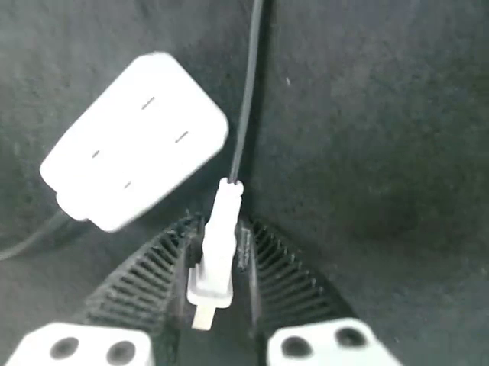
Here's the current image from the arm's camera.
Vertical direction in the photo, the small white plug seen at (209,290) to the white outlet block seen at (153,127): up.
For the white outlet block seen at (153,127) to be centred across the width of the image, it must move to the right.
